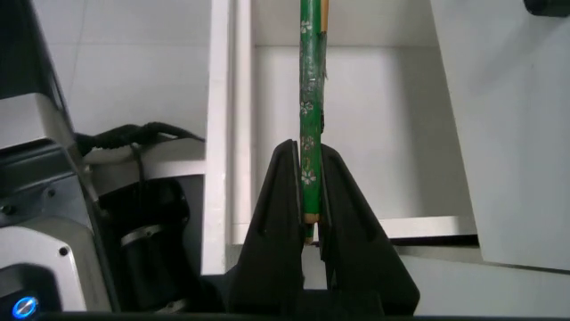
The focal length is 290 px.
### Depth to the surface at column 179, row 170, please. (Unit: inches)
23.0 in

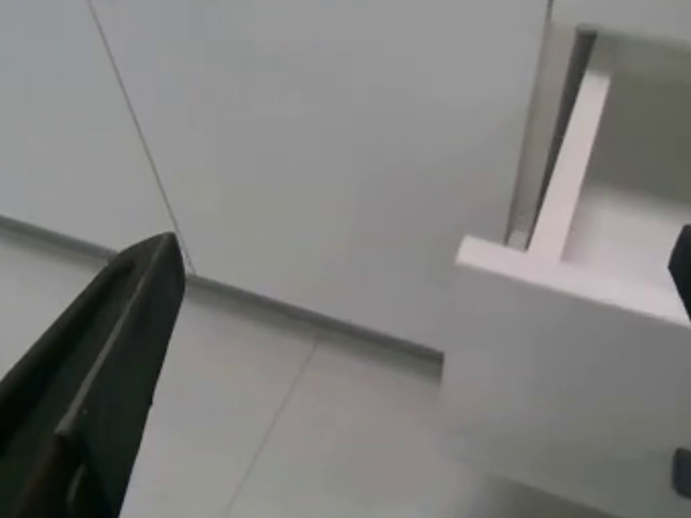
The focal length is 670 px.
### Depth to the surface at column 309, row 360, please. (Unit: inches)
33.7 in

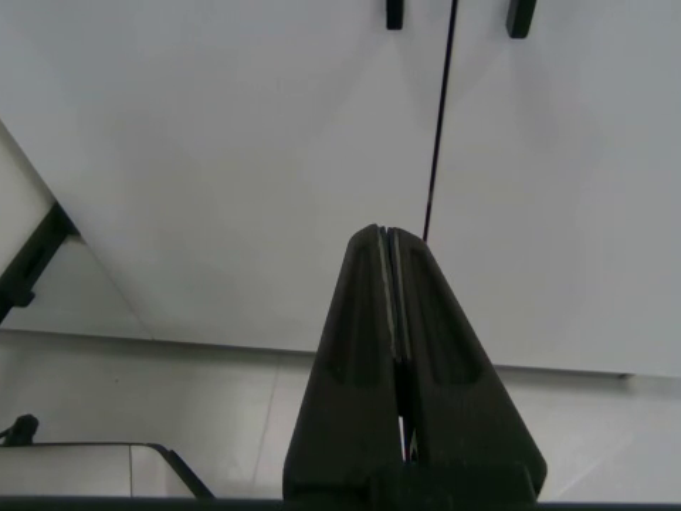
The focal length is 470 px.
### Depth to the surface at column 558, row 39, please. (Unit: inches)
13.3 in

